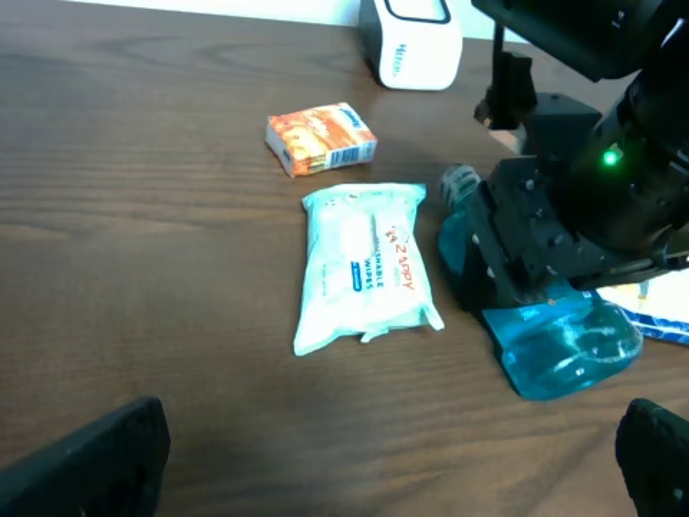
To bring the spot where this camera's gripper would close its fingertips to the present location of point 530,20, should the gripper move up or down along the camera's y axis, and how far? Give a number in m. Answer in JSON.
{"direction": "up", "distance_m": 0.119}

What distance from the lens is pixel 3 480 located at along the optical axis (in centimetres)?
6.6

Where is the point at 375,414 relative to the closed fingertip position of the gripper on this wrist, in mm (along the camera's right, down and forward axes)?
(8, 47, 148)

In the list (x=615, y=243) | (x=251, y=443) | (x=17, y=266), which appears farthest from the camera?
(x=17, y=266)

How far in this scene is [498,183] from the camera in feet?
0.76

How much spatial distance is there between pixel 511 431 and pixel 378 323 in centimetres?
9.3

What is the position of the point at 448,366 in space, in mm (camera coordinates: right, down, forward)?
(61, 63, 268)

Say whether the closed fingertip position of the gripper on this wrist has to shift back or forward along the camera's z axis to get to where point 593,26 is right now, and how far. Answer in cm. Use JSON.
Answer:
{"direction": "forward", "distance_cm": 5.4}

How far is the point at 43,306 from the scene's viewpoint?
0.857 feet

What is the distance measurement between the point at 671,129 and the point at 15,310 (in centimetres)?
31.4

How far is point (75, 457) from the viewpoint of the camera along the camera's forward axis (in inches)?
2.92

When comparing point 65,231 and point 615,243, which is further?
point 65,231

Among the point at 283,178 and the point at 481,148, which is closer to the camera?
the point at 283,178

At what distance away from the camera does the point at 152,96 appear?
1.356 ft

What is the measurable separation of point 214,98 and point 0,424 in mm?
302

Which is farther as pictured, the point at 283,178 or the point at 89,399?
the point at 283,178

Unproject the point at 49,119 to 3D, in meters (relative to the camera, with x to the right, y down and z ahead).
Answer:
(-0.220, -0.104, 0.370)

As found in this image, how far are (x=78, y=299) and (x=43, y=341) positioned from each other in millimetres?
28

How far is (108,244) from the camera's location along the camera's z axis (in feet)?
0.97

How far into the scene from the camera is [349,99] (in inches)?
18.19

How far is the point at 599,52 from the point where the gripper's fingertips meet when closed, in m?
0.14

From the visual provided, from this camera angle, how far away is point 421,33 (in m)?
0.46

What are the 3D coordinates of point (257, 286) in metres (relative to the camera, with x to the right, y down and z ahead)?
(-0.052, 0.017, 0.289)

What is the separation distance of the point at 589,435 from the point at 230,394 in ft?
0.65

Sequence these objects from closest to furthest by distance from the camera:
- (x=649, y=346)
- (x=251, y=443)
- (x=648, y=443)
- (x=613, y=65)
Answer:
(x=648, y=443) < (x=613, y=65) < (x=251, y=443) < (x=649, y=346)

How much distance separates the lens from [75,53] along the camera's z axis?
1.444 ft

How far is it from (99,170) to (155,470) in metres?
0.29
